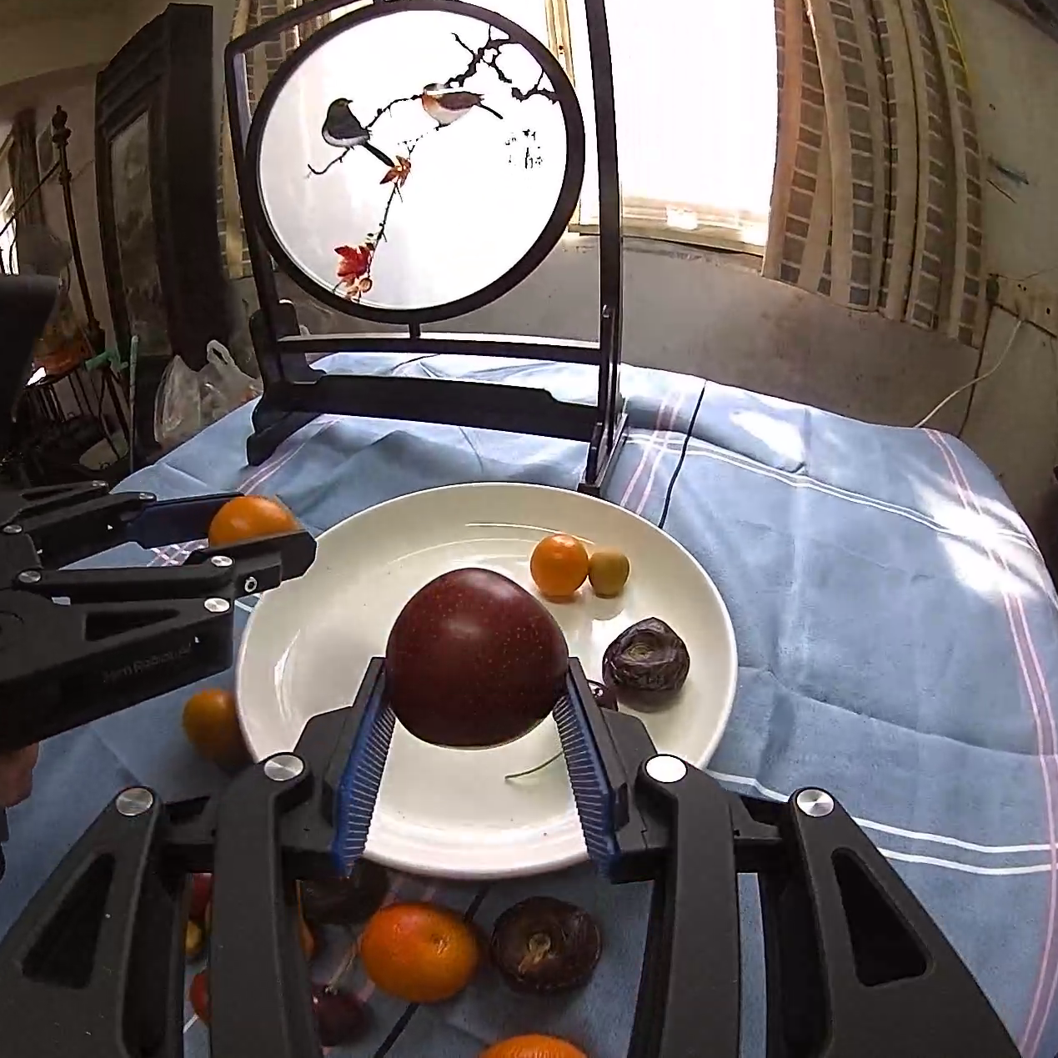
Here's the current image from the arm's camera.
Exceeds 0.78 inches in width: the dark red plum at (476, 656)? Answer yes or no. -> yes
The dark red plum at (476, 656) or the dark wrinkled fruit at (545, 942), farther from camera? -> dark wrinkled fruit
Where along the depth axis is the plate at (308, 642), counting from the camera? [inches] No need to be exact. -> 11
